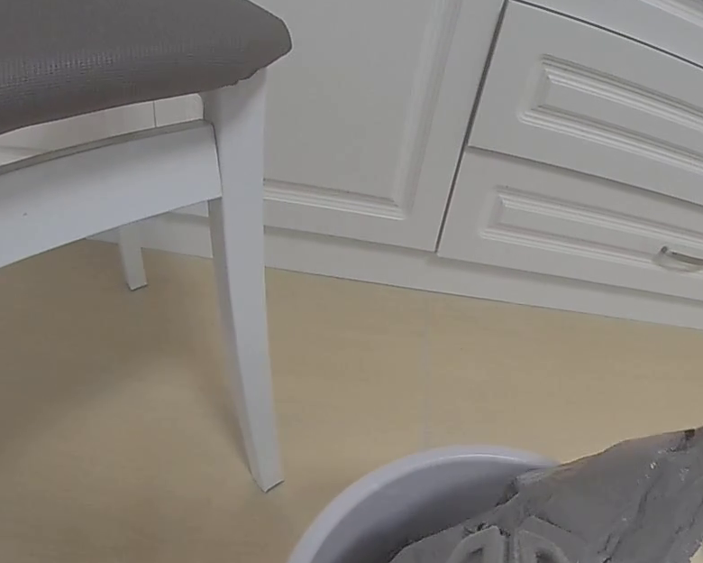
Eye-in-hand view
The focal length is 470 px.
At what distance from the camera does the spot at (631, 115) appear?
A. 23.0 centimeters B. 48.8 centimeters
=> B
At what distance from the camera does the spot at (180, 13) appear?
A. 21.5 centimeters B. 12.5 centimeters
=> A
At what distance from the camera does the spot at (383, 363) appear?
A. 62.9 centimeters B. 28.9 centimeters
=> A
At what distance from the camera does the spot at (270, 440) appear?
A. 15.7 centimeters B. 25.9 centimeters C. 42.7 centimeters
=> C
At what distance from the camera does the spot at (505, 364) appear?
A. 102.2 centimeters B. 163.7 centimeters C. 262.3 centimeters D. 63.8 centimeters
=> D
